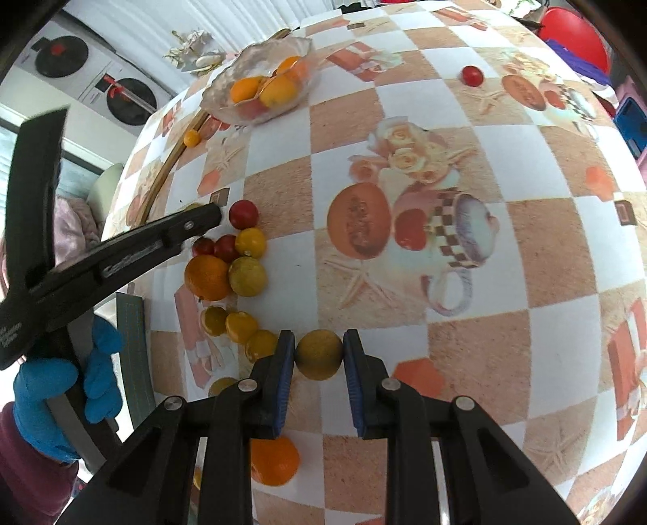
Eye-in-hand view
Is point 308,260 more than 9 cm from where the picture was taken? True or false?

true

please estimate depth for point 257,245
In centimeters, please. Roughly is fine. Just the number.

17

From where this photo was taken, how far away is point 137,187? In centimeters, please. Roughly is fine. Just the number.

31

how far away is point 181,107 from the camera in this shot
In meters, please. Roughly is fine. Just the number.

0.32

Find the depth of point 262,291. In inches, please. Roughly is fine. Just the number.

7

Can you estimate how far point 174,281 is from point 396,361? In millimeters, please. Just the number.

208

